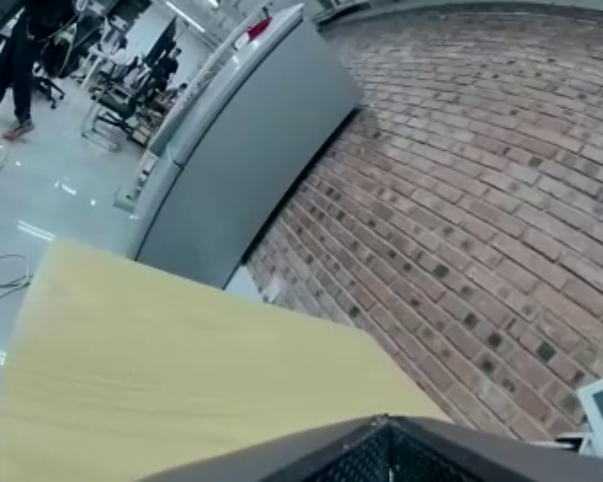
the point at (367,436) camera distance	8 cm
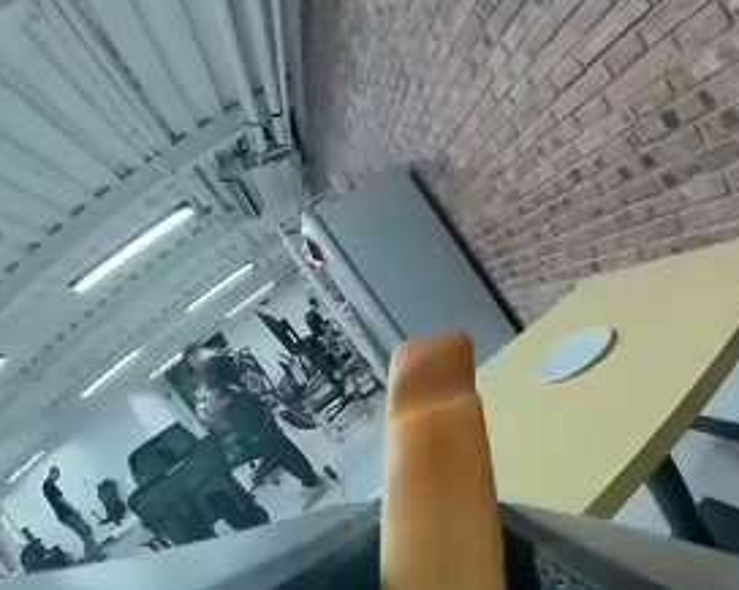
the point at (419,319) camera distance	203 cm
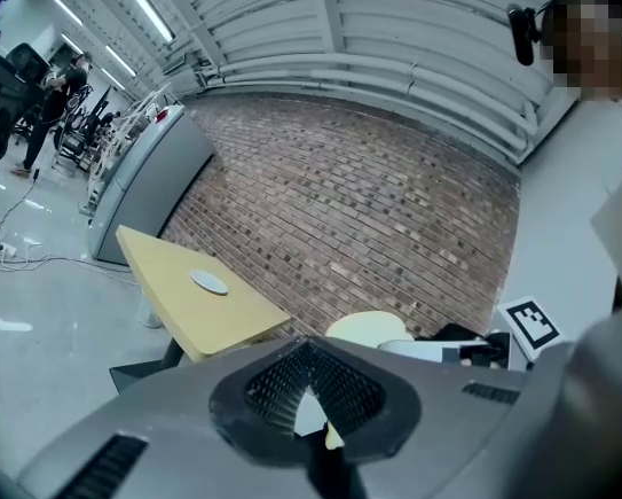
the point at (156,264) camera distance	46 cm
